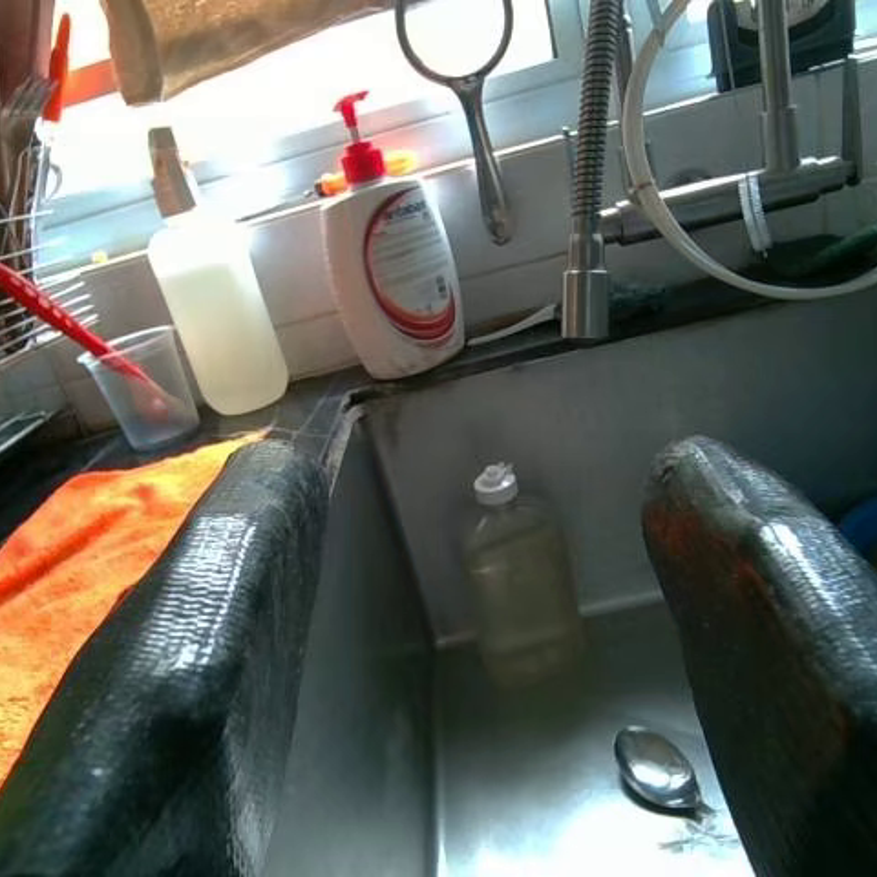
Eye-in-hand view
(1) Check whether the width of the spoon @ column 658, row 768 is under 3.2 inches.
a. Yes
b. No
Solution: a
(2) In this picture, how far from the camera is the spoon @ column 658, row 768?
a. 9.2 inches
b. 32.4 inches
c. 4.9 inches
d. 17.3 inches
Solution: d
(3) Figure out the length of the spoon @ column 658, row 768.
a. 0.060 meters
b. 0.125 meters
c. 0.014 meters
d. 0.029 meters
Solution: a
